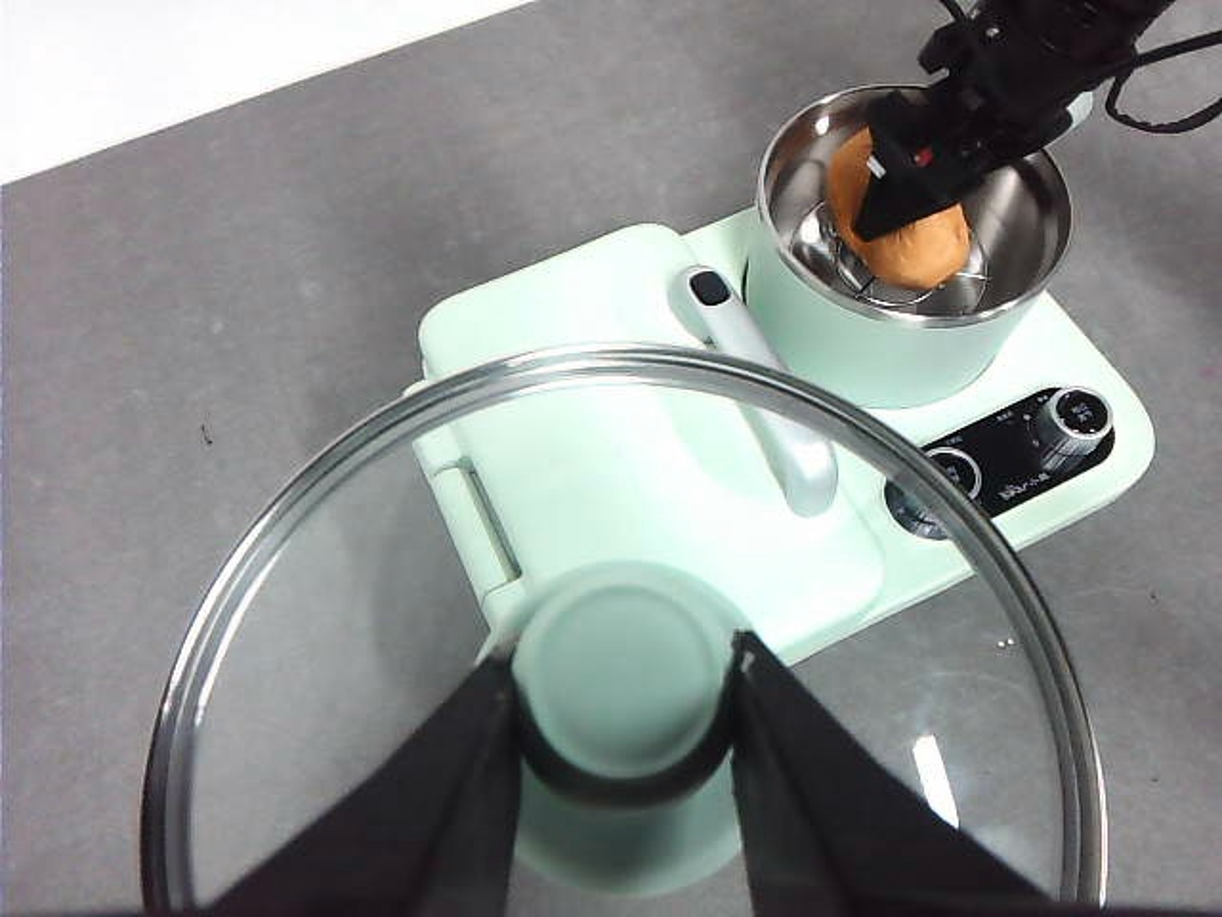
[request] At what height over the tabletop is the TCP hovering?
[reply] 359 mm
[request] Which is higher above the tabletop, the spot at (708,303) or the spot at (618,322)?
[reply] The spot at (708,303)
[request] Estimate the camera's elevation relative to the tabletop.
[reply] 482 mm
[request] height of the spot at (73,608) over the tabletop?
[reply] 0 mm
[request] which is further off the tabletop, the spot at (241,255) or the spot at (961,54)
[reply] The spot at (961,54)
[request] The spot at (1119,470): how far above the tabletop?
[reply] 57 mm
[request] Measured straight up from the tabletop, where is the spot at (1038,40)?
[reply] 248 mm
